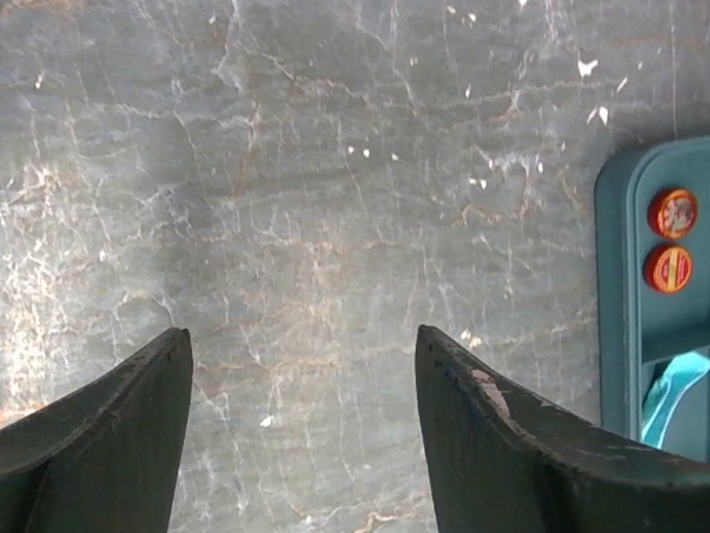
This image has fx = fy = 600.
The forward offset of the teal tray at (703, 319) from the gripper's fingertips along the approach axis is 10.6 centimeters.
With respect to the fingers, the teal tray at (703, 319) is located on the right.
